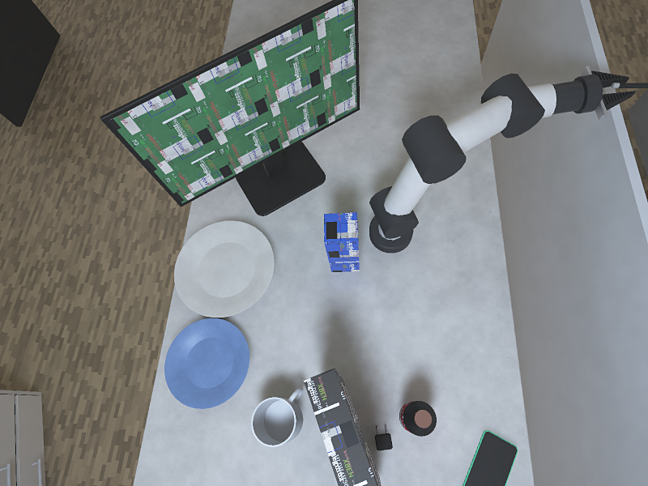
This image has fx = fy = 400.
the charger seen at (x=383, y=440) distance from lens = 82.7 centimetres
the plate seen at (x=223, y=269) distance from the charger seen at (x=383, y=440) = 55.1 centimetres
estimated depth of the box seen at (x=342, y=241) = 81.3 centimetres
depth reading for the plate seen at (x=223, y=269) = 102.3 centimetres
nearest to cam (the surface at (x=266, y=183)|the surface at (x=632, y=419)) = the surface at (x=632, y=419)
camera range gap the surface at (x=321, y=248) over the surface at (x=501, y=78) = 25.6 centimetres
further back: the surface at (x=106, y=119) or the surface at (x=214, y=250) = the surface at (x=214, y=250)
